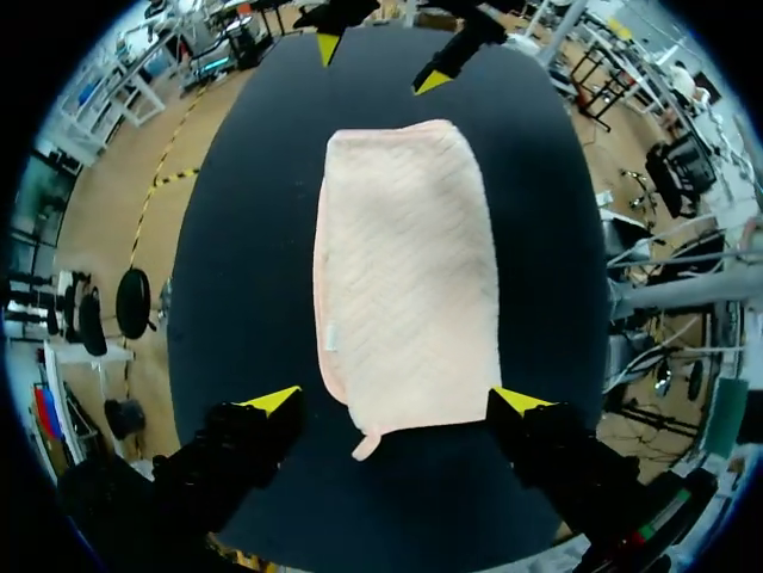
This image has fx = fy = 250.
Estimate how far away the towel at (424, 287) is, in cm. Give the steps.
Real size ≈ 19.9 cm
Opposite edges: (314, 296), (497, 282)
Size in the image = sqrt((497 - 314)^2 + (296 - 282)^2) = 184 px
Distance from the camera = focal length * real size / size in the image = 250 * 19.9 / 184 = 27.0 cm
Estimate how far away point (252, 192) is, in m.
0.283
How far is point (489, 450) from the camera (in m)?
0.262
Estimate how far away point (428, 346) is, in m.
0.241
